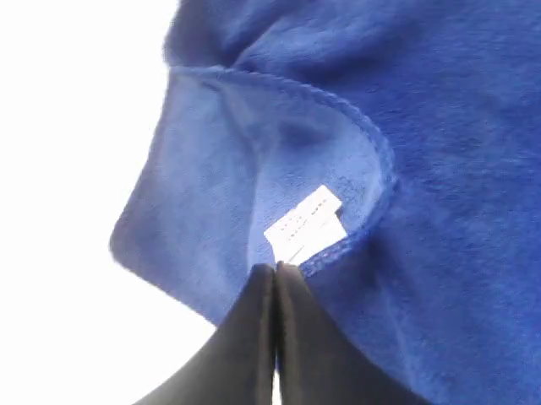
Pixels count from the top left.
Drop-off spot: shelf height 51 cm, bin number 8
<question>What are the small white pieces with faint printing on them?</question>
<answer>They look like fabric care labels or tags.</answer>
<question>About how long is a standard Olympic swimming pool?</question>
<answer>An Olympic swimming pool is 50 metres long.</answer>
<question>depth from camera for the white label at pixel (305,222)
Answer in a sentence.</question>
<answer>The white label at pixel (305,222) appears at a camera distance of 16.6 cm.</answer>
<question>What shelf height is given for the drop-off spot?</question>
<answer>51 cm</answer>
<question>Do you think the surface at (219,217) or the surface at (371,247) is closer to the camera? Answer in a sentence.</question>
<answer>Depth-wise, of the surface at (219,217) and the surface at (371,247), the nearer is the surface at (371,247).</answer>
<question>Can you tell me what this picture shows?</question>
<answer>A folded blue cloth with white tags lies on a white surface, with a dark gripper reaching in from the bottom edge.</answer>
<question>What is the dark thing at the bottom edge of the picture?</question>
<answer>It looks like the tip of the gripper that the camera is mounted on.</answer>
